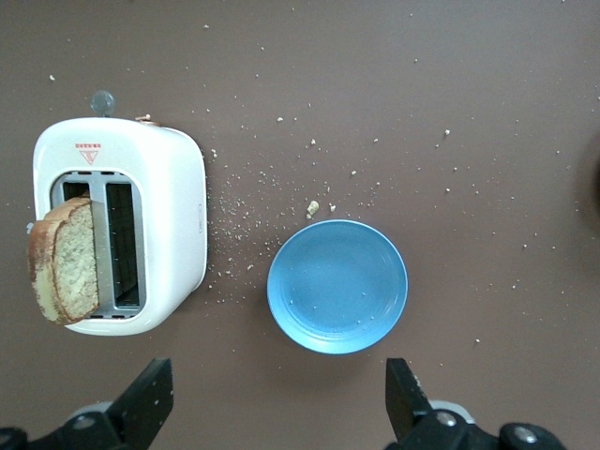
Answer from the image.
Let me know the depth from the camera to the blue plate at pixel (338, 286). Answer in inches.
21.0
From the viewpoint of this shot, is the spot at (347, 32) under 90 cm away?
Yes
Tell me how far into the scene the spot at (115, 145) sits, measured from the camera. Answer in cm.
33.9
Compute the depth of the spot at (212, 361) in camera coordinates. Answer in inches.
21.9
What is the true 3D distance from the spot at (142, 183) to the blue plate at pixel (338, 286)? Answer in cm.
30.6
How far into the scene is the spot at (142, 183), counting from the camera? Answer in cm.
34.7
